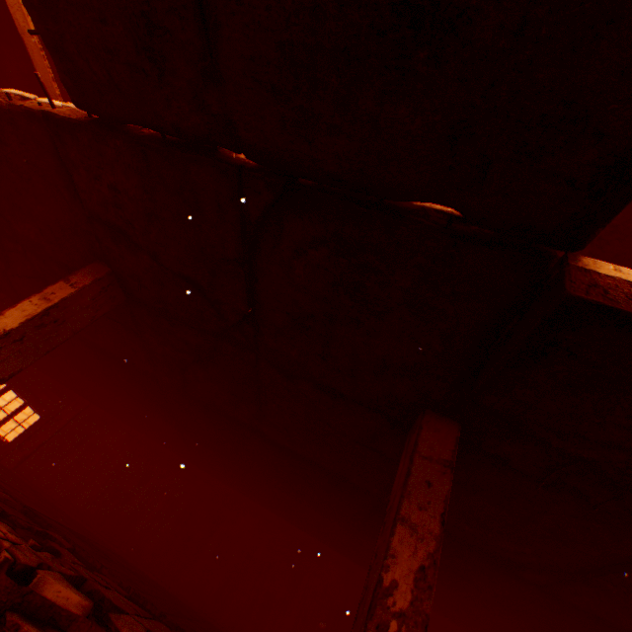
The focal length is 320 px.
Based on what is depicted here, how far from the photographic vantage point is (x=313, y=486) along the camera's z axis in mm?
6473

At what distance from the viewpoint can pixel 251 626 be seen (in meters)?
7.61

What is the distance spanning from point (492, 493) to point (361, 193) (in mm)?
3986

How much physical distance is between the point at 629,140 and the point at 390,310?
1.82 m

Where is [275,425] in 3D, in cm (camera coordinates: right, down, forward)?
(-72, 191, 552)

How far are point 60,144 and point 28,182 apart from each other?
1.43 meters

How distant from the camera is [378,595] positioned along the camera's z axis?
2291mm

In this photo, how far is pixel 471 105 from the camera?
1590 mm

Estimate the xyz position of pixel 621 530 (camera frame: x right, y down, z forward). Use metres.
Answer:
(3.19, 2.24, 3.30)

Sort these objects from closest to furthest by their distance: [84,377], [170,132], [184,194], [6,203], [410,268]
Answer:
[410,268] → [170,132] → [184,194] → [6,203] → [84,377]

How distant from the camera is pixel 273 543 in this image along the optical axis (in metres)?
8.80

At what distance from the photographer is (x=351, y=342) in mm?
3408

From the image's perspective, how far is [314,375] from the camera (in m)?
4.09

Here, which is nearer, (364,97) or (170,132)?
(364,97)

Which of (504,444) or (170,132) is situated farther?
(504,444)

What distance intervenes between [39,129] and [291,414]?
187 inches

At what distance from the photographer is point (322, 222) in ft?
8.66

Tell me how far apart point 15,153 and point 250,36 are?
4252 mm

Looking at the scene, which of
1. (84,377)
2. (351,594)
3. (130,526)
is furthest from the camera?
(84,377)

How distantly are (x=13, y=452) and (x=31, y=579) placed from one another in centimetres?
1059

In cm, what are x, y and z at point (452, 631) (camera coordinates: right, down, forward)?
(339, 783, 784)

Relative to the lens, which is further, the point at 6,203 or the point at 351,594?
the point at 351,594

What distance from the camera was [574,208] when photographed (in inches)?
69.1
